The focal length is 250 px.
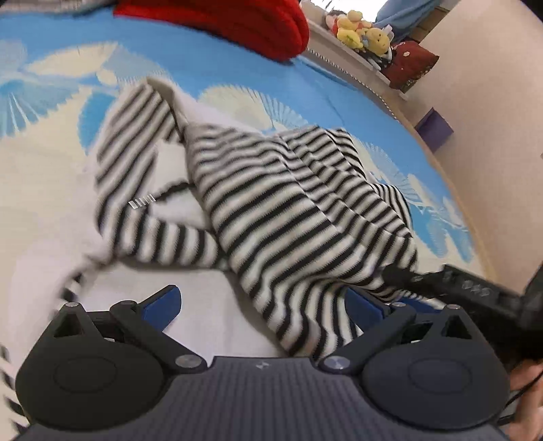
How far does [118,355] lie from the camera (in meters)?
0.055

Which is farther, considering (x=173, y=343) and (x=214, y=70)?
(x=214, y=70)

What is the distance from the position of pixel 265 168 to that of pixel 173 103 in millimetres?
121

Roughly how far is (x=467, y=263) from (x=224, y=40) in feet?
2.679

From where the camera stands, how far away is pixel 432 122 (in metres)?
1.211

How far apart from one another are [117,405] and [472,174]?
5.524 feet

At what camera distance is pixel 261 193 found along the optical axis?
0.206 m

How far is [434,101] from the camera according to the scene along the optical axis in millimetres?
1222

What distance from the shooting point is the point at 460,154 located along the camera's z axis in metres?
1.197

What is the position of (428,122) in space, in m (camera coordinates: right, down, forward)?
(0.980, -0.643, 1.239)

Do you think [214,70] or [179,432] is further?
[214,70]

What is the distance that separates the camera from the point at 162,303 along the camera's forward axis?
4.31 inches

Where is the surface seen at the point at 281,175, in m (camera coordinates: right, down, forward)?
(0.012, -0.047, 0.226)

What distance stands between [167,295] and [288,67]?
0.774 metres

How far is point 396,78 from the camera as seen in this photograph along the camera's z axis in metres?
1.207

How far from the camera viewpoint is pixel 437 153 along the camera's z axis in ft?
4.390

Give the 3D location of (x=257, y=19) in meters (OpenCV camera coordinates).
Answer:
(-0.026, -0.540, 0.499)

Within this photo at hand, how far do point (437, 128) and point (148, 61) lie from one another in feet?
4.986

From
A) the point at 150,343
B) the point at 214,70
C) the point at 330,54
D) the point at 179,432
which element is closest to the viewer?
the point at 179,432

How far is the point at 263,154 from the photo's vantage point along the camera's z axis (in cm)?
23.8

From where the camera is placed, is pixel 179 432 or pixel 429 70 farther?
pixel 429 70

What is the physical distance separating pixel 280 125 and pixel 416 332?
0.427m

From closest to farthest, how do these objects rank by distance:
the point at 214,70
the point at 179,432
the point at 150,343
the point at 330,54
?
the point at 179,432 < the point at 150,343 < the point at 214,70 < the point at 330,54
